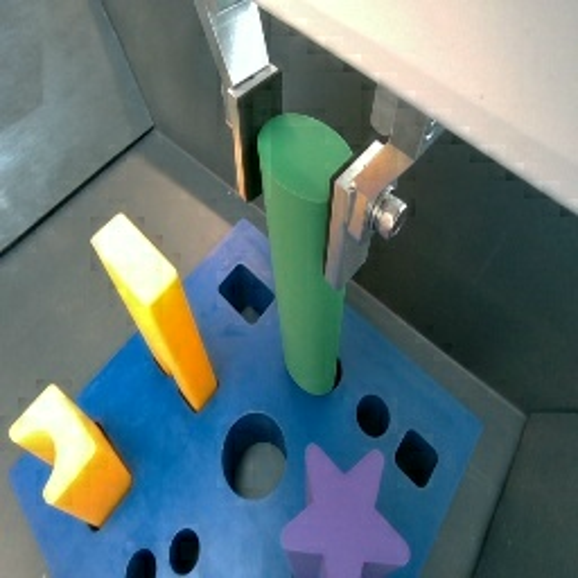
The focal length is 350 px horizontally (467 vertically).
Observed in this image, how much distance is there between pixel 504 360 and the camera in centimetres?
27.6

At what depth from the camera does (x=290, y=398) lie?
0.819 ft

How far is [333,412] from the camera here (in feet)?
0.80

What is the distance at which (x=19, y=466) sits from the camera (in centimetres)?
23.9

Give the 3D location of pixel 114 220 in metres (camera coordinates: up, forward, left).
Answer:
(0.029, 0.194, 0.093)

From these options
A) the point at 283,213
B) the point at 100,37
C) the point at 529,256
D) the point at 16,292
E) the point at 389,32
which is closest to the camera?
the point at 389,32

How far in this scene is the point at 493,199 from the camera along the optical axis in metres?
0.23

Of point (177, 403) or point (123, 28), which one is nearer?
point (177, 403)

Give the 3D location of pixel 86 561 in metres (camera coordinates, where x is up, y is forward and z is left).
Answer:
(-0.124, 0.212, 0.119)

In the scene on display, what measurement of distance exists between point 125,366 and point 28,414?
7.3 centimetres

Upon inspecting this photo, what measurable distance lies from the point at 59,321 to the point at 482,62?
391mm

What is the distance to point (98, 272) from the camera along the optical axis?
14.75 inches

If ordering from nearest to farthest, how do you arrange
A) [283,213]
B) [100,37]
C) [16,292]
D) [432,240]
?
[283,213], [432,240], [16,292], [100,37]

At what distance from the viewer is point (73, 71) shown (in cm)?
43.2

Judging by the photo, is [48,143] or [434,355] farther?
[48,143]

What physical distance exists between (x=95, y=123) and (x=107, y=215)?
102 millimetres

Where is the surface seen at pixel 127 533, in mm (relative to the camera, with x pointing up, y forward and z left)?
(-115, 217, 96)

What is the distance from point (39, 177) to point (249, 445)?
34.9cm

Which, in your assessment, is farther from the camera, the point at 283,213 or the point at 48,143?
the point at 48,143

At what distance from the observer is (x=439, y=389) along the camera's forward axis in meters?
0.24

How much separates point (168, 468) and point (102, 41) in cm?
42.3

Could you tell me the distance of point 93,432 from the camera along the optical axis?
0.21 metres

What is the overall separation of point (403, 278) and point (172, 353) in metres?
0.20
